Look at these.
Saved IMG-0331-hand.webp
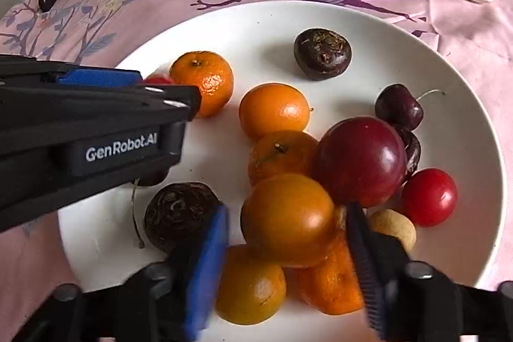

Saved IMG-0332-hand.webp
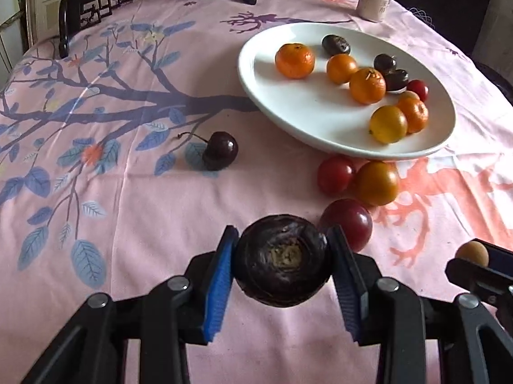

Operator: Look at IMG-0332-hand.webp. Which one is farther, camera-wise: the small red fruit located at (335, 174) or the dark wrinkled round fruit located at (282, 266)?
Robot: The small red fruit
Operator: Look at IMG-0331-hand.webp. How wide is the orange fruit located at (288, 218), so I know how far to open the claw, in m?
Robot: Approx. 0.036 m
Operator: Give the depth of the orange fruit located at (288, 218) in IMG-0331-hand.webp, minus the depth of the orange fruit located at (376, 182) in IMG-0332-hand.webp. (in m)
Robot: -0.092 m
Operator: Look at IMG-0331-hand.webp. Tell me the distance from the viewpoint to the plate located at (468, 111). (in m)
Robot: Approx. 0.179 m
